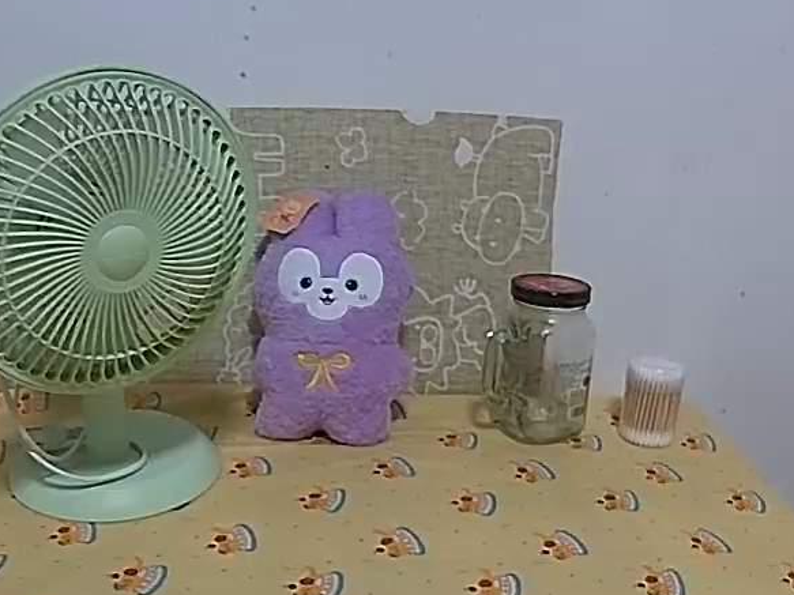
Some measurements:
Input: which way does the cotton-swab tub at column 653, row 400 need to move to get to the green desk fan at column 97, row 301? left or right?
A. right B. left
Output: B
Input: Regarding the picture, is the printed board at column 414, row 192 down or up from the cotton-swab tub at column 653, row 400?
A. up B. down
Output: A
Input: Looking at the frame, which way is the green desk fan at column 97, row 301 from the printed board at column 414, row 192, up or down?
A. down B. up
Output: A
Input: Horizontal direction for moving the printed board at column 414, row 192 to the green desk fan at column 97, row 301? (left/right)
A. right B. left
Output: B
Input: Given the purple plush rabbit at column 328, row 339, is the cotton-swab tub at column 653, row 400 left or right of it in the image?
A. left B. right
Output: B
Input: Is the purple plush rabbit at column 328, row 339 less wide than 60 mm?
A. Yes B. No
Output: B
